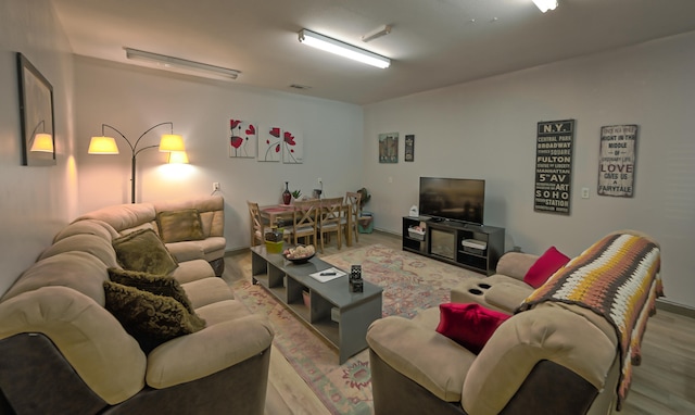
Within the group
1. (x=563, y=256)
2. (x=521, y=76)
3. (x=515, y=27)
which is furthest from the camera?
(x=521, y=76)

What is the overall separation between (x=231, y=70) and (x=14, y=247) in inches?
125

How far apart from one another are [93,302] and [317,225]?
3.74 metres

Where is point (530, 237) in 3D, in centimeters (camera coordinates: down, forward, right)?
(39, 400, 237)

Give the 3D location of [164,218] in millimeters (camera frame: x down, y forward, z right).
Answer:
(135, 3658, -2173)

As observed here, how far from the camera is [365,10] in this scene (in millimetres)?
2404

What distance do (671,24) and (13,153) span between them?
4.68 meters

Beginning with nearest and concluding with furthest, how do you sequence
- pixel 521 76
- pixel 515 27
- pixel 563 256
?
pixel 563 256 → pixel 515 27 → pixel 521 76

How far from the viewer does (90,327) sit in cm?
109

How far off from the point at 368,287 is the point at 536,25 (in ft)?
8.70

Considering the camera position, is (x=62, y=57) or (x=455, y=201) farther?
(x=455, y=201)

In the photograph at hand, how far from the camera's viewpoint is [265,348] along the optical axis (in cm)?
154

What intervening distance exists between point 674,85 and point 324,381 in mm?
4040

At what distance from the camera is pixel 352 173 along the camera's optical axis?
6.38m

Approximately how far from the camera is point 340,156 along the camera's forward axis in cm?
613

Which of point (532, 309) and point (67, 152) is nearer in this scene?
point (532, 309)

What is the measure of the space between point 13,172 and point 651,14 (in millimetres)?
4326

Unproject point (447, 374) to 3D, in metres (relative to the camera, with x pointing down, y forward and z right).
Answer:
(0.66, 1.21, 0.40)

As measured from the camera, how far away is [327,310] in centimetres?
269

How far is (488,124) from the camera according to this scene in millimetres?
4363

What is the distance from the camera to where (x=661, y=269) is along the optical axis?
10.0ft

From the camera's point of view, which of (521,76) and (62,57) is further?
(521,76)

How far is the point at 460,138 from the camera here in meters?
4.71
